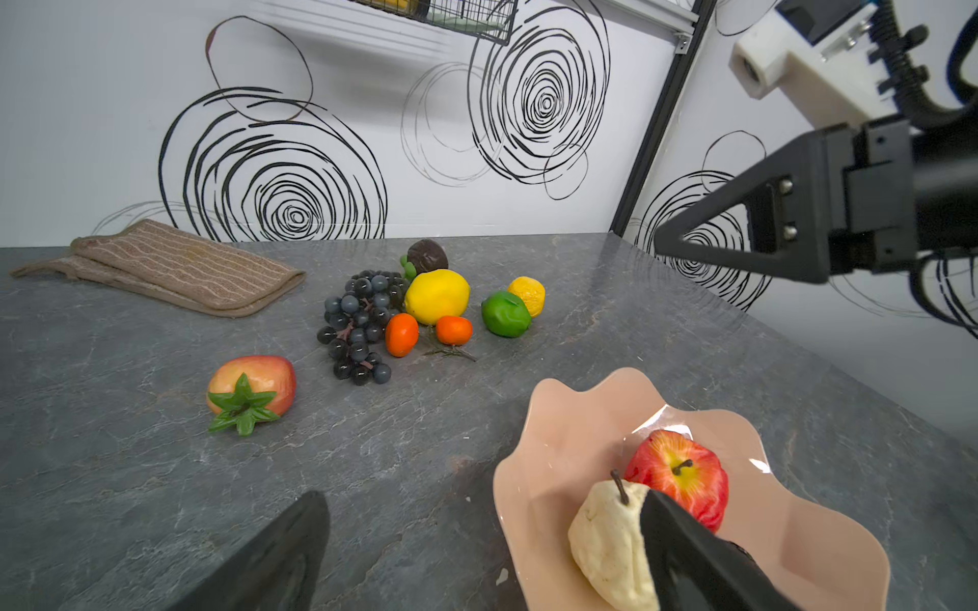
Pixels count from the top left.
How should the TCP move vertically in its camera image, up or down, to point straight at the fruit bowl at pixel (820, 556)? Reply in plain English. Camera frame says down.
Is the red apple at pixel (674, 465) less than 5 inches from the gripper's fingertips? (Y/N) N
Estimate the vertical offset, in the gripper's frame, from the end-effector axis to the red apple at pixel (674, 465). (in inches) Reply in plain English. It's 4.4 inches down in the gripper's frame.
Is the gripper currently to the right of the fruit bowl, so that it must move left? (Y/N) N
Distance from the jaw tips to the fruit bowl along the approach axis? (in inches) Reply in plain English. Looks like 2.9 inches.
